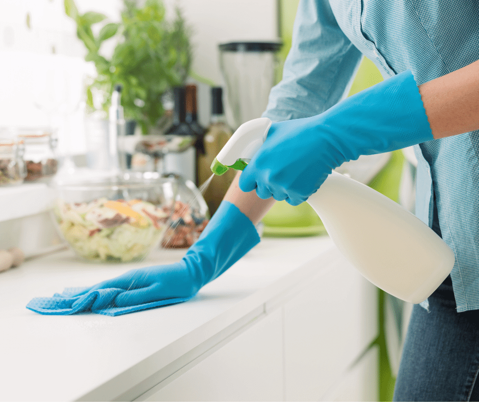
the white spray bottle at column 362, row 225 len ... 291mm.
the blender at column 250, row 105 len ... 408mm.
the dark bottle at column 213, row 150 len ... 239mm.
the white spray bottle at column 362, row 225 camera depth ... 845mm.
